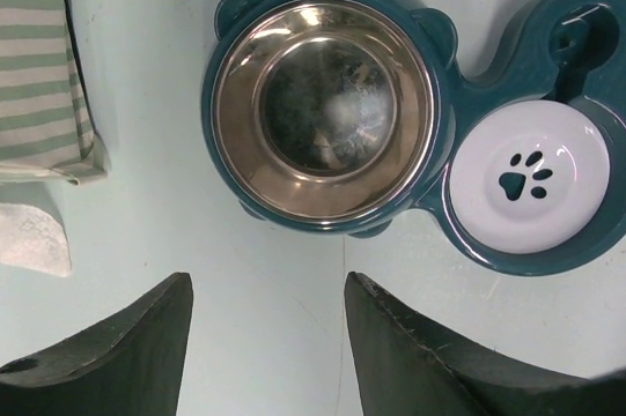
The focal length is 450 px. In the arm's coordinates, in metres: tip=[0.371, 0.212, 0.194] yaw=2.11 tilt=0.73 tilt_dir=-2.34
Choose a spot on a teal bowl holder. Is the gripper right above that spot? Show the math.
Teal bowl holder: pixel (568, 49)
Where the gripper would land: (317, 222)
Gap right in the image ≈ 0.133 m
Gap up in the image ≈ 0.095 m
Image right, in the arm's axes = (cos(yaw), sin(yaw)) = (cos(2.11), sin(2.11)) = (-0.513, 0.858)
Image up, in the arm's axes = (-sin(yaw), cos(yaw)) = (-0.858, -0.513)
Move = gap right × image right + gap up × image up = 0.133 × (-0.513, 0.858) + 0.095 × (-0.858, -0.513) = (-0.150, 0.065) m
Target = tip + move = (0.371, 0.212) + (-0.150, 0.065) = (0.221, 0.277) m
Length of the move = √((-0.150)² + 0.065²) = 0.163 m
Lined up (within 0.02 m)? 0.163 ≥ 0.02, so no
